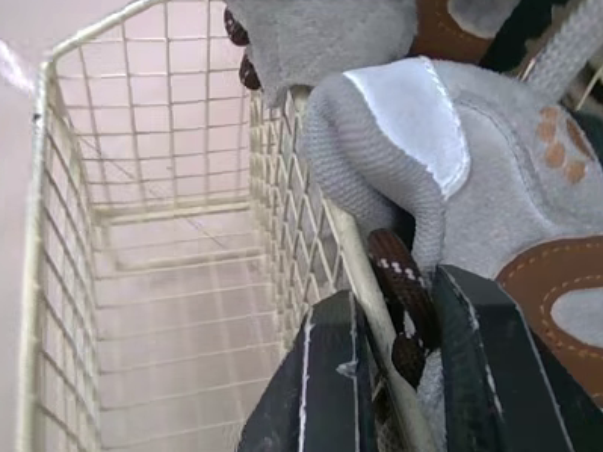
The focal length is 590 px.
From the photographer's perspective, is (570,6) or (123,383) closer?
(570,6)

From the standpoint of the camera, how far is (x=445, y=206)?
0.104m

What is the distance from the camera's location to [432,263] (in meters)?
0.101

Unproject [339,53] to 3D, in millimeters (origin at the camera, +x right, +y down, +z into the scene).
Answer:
(8, -37, 128)

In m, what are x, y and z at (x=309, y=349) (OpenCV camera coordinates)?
(0.001, 0.016, 0.077)

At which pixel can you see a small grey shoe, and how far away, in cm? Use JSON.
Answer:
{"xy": [494, 171], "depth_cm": 10.9}

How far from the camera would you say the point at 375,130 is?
0.338 feet

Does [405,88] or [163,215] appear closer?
[405,88]

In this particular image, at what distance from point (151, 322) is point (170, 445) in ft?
0.187

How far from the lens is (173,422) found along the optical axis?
0.239 meters

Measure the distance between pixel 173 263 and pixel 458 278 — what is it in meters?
0.220

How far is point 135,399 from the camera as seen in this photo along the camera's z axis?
0.243 metres

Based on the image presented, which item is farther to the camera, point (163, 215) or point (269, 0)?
point (163, 215)

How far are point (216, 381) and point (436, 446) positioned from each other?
180 mm

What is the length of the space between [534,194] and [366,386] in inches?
2.42

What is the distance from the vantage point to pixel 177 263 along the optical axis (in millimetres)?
289

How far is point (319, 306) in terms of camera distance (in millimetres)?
88

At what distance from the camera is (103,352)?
0.841 feet
